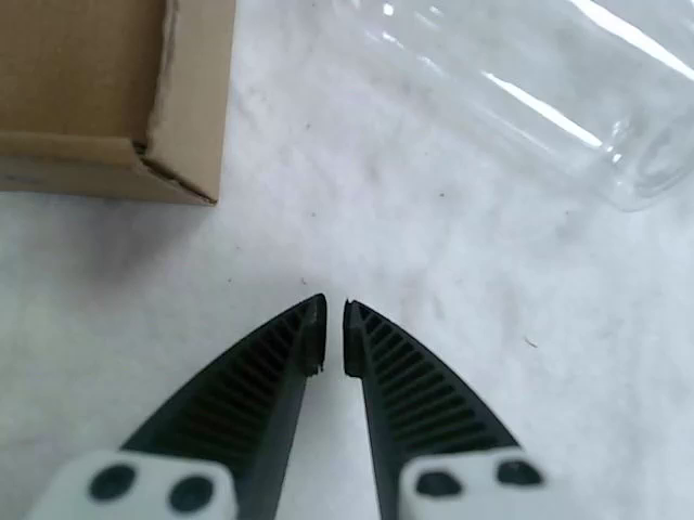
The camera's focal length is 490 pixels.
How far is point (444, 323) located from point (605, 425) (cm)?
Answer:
7.2cm
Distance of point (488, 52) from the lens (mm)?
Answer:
193mm
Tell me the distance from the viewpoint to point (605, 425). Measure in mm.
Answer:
186mm
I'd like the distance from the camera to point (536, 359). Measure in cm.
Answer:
18.7cm
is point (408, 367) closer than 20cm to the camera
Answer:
Yes
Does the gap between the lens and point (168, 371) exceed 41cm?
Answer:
No
